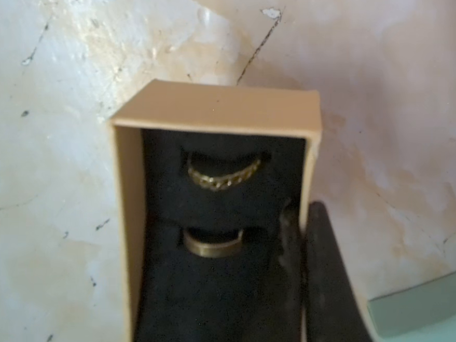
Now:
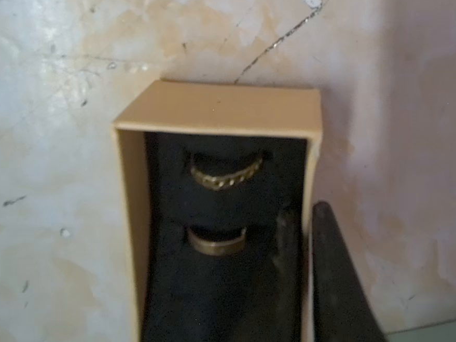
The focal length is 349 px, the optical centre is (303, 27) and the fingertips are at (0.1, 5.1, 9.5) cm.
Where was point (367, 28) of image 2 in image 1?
[322, 20]
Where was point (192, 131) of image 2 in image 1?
[190, 128]
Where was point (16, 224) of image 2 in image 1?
[108, 243]
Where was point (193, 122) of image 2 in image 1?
[190, 120]
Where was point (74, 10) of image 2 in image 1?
[108, 73]
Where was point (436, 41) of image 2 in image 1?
[384, 12]
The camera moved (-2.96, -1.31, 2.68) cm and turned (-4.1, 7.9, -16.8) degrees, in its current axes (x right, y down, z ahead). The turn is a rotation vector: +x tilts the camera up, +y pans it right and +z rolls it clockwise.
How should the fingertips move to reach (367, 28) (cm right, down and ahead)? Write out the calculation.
Same point in image 1: (322, 20)
Lens distortion: small
Corrected for the turn = (322, 20) rotated by (4.1, -7.9, 16.8) degrees = (279, -6)
Parallax in x = 279 - 367 = -88 px
Pixels from centre = 279 - 303 = -24 px
Depth = (focal length * move right - pixels from centre * move ahead) / parallax = (349 * (-2.96) - (-24) * 2.68) / (-88) = (-1033.04 - (-64.32)) / (-88) = -968.72 / (-88) = 11.0 cm
Right of the camera = (x - centre x) * depth / focal length = (367 - 303) * 11.0 / 349 = 2.0 cm
Down from the camera = (y - centre y) * depth / focal length = (28 - 27) * 11.0 / 349 = 0.0 cm
Offset = (right, down, depth) - fingertips = (2.0, 0.0, 11.0) - (0.1, 5.1, 9.5) = (1.9, -5.1, 1.5) cm
Between the fingers? no
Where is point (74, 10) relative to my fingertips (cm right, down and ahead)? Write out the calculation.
Same point in image 1: (108, 73)
Lens distortion: small
Corrected for the turn = (108, 73) rotated by (4.1, -7.9, 16.8) degrees = (38, -20)
Parallax in x = 38 - 74 = -36 px
Pixels from centre = 38 - 303 = -265 px
Depth = (focal length * move right - pixels from centre * move ahead) / parallax = (349 * (-2.96) - (-265) * 2.68) / (-36) = (-1033.04 - (-710.2)) / (-36) = -322.84 / (-36) = 9.0 cm
Right of the camera = (x - centre x) * depth / focal length = (74 - 303) * 9.0 / 349 = -5.9 cm
Down from the camera = (y - centre y) * depth / focal length = (10 - 27) * 9.0 / 349 = -0.4 cm
Offset = (right, down, depth) - fingertips = (-5.9, -0.4, 9.0) - (0.1, 5.1, 9.5) = (-6.0, -5.5, -0.5) cm
Between the fingers? no
